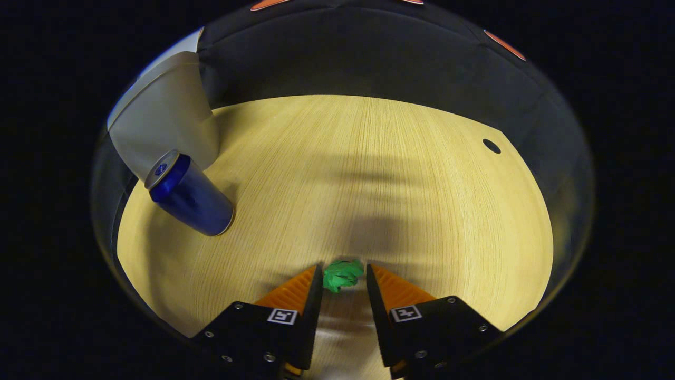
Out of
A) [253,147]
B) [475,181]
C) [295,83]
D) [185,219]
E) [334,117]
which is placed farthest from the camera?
[295,83]

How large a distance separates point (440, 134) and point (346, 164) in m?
0.255

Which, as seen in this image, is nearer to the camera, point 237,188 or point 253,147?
point 237,188

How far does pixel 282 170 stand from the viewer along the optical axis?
0.261 meters

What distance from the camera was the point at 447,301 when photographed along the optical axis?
0.072m

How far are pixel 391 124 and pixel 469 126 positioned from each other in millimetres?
292

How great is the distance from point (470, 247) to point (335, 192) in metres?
0.211

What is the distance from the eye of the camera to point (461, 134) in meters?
0.324

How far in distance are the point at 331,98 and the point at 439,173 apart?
40.0cm

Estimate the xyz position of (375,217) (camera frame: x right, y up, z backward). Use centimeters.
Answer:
(5.2, -1.5, -21.1)

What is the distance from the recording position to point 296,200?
23.0 cm

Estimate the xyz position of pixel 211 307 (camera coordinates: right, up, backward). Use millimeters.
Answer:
(-167, -157, -147)

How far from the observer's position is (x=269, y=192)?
0.239 m

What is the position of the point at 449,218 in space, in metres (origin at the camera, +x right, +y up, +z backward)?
(0.159, -0.018, -0.202)

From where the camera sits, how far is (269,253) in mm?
191

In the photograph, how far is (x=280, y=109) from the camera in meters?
0.409

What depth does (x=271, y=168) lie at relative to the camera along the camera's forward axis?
0.875 ft

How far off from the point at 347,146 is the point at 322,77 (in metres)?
0.358

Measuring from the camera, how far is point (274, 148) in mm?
295

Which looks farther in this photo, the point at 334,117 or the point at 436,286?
the point at 334,117

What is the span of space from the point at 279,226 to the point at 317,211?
54mm

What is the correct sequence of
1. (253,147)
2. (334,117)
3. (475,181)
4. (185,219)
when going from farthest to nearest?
(334,117) → (253,147) → (475,181) → (185,219)

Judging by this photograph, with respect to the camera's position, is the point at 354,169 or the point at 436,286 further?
the point at 354,169
